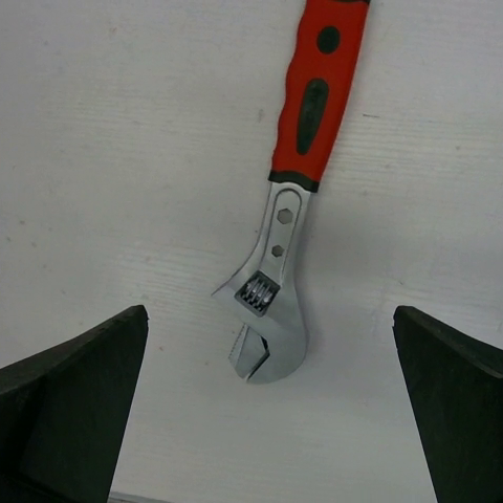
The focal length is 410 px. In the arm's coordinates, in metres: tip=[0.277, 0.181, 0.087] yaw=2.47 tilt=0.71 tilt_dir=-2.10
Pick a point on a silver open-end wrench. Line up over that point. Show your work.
Silver open-end wrench: at (261, 293)
Where the gripper would land: (289, 272)
Gap right in the image ≈ -0.016 m
Gap up in the image ≈ -0.013 m
Image right, in the arm's axes = (cos(yaw), sin(yaw)) = (cos(2.47), sin(2.47)) = (-0.783, 0.622)
Image up, in the arm's axes = (-sin(yaw), cos(yaw)) = (-0.622, -0.783)
Move = gap right × image right + gap up × image up = -0.016 × (-0.783, 0.622) + (-0.013) × (-0.622, -0.783) = (0.021, 0.000) m
New position = tip + move = (0.277, 0.181) + (0.021, 0.000) = (0.298, 0.181) m
Length of the move = √(0.021² + 0.000²) = 0.021 m
Lined up to begin with (within 0.02 m)? 0.021 ≥ 0.02, so no
